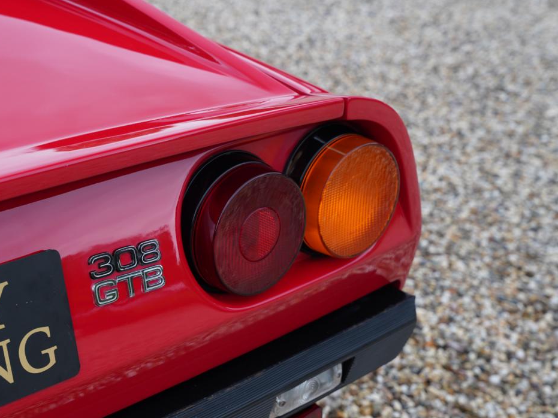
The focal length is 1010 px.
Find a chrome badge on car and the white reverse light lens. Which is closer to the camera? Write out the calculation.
Chrome badge on car: at (126, 272), depth ≈ 94.6 cm
White reverse light lens: at (307, 391), depth ≈ 110.2 cm
Compare the depths: 94.6 < 110.2
Closer: chrome badge on car
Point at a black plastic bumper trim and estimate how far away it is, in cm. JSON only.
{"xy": [192, 417], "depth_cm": 100.4}
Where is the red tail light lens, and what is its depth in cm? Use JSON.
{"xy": [243, 225], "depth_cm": 98.0}
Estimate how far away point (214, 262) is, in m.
0.972
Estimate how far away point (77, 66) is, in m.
1.051
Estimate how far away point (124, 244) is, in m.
0.937
